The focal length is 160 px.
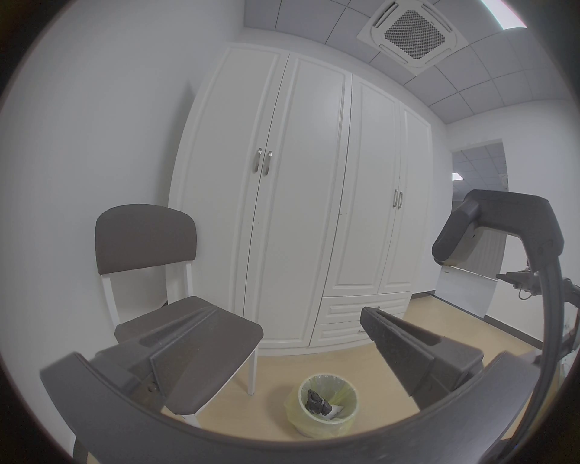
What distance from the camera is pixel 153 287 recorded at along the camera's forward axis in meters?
0.732

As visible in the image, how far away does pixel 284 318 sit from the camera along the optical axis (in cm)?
76.4

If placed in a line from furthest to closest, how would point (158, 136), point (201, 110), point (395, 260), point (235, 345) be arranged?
1. point (395, 260)
2. point (158, 136)
3. point (201, 110)
4. point (235, 345)

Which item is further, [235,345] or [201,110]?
[201,110]

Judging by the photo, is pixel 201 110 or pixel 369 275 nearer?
pixel 201 110

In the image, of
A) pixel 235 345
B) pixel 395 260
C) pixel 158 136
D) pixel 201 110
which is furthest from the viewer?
pixel 395 260

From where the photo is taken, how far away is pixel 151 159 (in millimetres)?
603

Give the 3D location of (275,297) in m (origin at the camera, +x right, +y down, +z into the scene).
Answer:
(-0.069, 0.317, 0.736)

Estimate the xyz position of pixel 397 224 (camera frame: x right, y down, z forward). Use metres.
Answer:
(0.663, -0.051, 0.841)

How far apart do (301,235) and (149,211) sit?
603mm

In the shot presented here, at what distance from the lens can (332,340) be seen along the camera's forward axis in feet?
2.818

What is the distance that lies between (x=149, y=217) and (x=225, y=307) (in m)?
0.528

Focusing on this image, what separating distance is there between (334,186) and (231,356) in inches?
30.47

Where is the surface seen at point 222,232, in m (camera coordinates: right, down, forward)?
(-0.290, -0.001, 0.644)

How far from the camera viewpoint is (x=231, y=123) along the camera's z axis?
0.585 metres

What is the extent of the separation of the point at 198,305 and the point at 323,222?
651 mm

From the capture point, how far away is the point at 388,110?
0.731m

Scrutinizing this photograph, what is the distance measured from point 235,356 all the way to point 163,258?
39.8cm

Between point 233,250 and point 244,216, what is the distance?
0.155m

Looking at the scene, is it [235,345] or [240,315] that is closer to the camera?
[235,345]

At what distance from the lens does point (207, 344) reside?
35.8 cm

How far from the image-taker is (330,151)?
0.694 metres

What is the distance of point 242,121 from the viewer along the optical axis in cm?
59.3
